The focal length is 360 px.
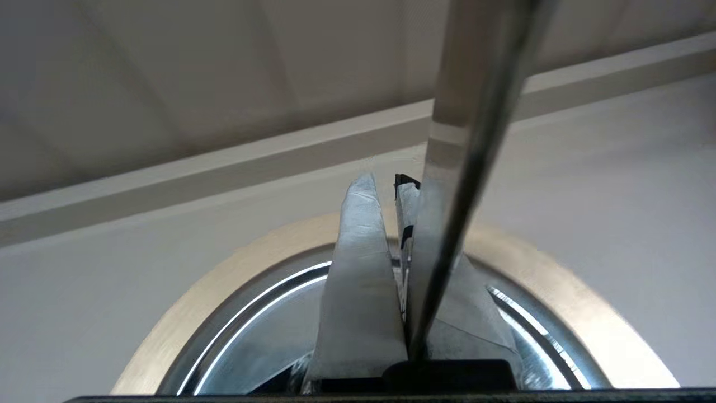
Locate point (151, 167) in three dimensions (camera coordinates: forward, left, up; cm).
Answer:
(25.9, 15.1, 2.5)

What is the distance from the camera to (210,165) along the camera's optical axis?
9.31 inches

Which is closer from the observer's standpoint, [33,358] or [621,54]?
[33,358]

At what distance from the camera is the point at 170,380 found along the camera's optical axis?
189 mm

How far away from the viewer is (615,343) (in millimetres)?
189

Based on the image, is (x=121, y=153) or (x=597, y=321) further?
(x=121, y=153)

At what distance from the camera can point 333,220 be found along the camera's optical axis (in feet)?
0.762

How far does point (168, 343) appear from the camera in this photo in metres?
0.199

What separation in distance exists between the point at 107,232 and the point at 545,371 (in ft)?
0.935

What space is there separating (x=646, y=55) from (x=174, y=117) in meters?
0.332

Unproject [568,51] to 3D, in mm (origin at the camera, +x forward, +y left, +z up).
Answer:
(264, -153, 111)

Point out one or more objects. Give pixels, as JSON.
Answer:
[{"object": "steel ladle handle", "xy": [475, 112]}]

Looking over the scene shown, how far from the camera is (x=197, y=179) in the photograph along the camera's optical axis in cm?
24.0

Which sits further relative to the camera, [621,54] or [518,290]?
[621,54]

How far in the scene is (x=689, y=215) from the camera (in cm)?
22.7

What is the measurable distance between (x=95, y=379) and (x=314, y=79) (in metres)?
0.217

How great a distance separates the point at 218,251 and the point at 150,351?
0.219 feet

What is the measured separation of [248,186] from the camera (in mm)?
256
